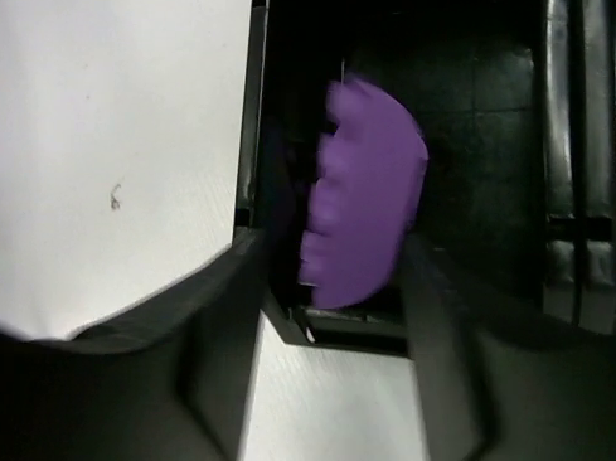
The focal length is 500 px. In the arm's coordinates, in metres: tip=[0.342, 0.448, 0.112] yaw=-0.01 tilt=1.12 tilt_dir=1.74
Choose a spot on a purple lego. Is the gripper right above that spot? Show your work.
Purple lego: at (365, 194)
Where the gripper would land: (332, 240)
Offset right in the picture ≈ 0.012 m
Offset up in the picture ≈ 0.012 m
Picture right, in the arm's axes = (cos(yaw), sin(yaw)) = (cos(-0.01), sin(-0.01)) = (1.000, -0.010)
Picture up, in the arm's axes = (-sin(yaw), cos(yaw)) = (0.010, 1.000)
Move = offset right * picture right + offset up * picture up = 0.012 * (1.000, -0.010) + 0.012 * (0.010, 1.000) = (0.012, 0.012) m
Target = tip + move = (0.342, 0.448) + (0.012, 0.012) = (0.354, 0.460) m
Length of the move = sqrt(0.012^2 + 0.012^2) = 0.017 m
Lined up (within 0.02 m)? 0.017 < 0.02, so yes
